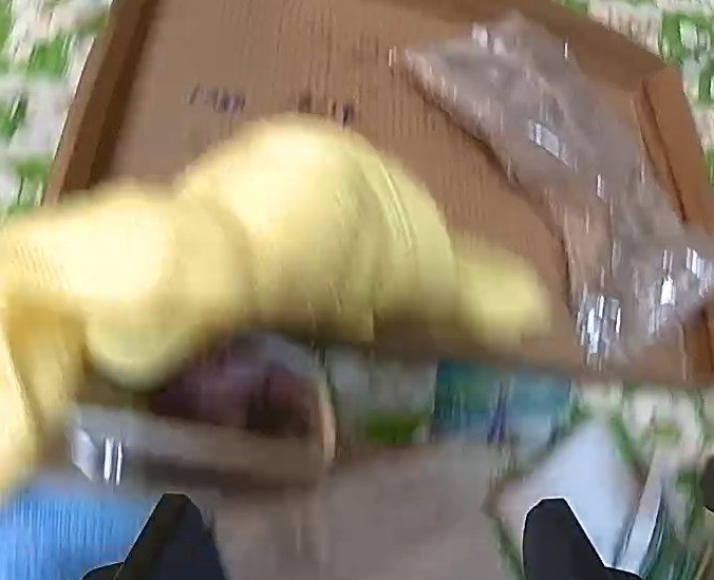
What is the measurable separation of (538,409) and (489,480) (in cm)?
4.6

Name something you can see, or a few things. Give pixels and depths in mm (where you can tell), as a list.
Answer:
- clear plastic packet (570, 152)
- yellow soft cloth (199, 256)
- blue cloth (30, 574): 123 mm
- shallow cardboard tray (199, 15): 270 mm

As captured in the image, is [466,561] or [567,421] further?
[567,421]

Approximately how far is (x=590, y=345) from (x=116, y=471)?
208mm

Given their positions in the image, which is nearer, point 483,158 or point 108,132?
point 108,132

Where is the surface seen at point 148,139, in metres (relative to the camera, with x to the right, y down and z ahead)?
(-0.076, -0.056, 0.228)

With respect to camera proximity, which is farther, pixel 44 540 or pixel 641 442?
pixel 641 442

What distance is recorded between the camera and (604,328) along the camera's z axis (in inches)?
10.71

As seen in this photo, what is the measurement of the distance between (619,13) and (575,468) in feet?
0.91

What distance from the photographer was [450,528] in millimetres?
202

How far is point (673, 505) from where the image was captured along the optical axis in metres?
0.26

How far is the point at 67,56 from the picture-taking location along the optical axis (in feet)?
0.78

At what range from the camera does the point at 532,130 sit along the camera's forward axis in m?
0.28

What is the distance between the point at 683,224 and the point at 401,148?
163mm

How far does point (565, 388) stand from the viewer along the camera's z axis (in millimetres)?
272

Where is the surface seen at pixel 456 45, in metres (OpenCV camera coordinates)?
(0.049, -0.121, 0.304)

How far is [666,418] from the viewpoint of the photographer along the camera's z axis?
28.7 centimetres

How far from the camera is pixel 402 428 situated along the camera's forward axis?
9.35 inches
